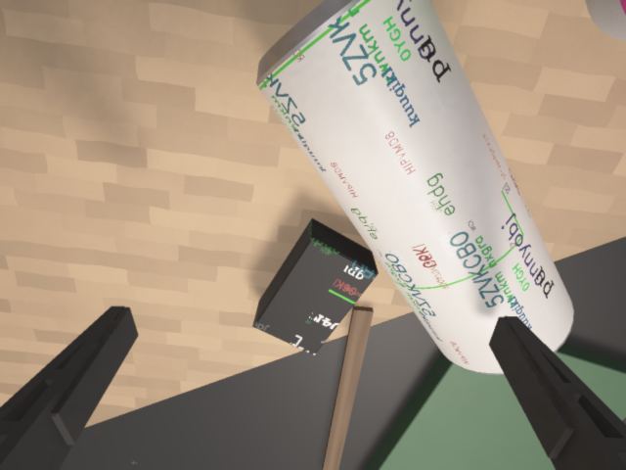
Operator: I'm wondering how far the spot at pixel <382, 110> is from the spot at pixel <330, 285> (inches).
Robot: 3.1
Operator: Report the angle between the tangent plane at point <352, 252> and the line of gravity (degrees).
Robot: 0
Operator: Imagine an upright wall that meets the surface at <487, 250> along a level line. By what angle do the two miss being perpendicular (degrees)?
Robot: 13
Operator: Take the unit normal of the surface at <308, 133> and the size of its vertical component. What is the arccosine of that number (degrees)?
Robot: 50
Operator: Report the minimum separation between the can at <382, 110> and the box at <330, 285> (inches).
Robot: 0.2
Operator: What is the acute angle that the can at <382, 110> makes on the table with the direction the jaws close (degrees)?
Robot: 54
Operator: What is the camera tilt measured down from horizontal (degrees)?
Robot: 65
